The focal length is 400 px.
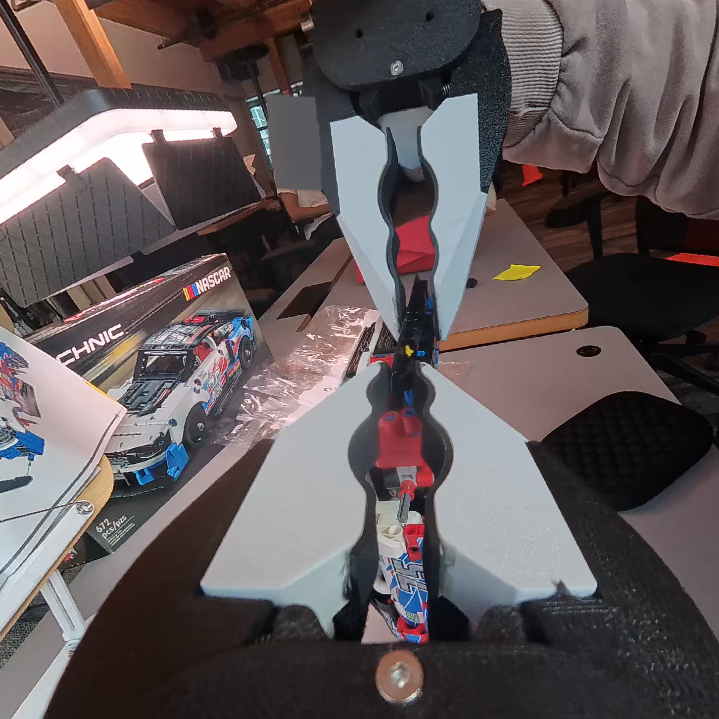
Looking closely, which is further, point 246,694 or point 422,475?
point 422,475

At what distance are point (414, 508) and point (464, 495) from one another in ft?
0.396

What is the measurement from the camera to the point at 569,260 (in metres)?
2.869

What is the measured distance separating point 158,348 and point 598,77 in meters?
0.563

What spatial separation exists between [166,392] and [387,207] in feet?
1.645

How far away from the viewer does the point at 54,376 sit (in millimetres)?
463

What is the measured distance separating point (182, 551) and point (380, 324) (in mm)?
617

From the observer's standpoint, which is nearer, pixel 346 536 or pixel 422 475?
pixel 346 536

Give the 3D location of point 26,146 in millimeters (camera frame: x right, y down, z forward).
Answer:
(-272, -172, 390)

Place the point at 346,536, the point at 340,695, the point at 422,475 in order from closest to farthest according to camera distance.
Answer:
the point at 340,695, the point at 346,536, the point at 422,475

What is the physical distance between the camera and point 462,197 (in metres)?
0.176

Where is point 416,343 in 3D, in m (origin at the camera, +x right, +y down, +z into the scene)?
(0.025, -0.006, 0.164)

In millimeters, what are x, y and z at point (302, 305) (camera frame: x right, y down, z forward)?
(-142, -137, 1126)

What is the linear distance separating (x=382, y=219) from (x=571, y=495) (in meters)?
0.145

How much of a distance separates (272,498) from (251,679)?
0.115 ft

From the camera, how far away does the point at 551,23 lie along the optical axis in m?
0.261

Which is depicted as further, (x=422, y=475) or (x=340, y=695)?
(x=422, y=475)

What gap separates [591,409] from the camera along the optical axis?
0.459 meters

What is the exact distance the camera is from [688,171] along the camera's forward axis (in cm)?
31.0

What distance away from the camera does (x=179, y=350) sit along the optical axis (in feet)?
2.006

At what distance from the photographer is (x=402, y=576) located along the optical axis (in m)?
0.205

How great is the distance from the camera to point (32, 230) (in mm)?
442

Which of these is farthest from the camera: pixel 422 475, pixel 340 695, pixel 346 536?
pixel 422 475
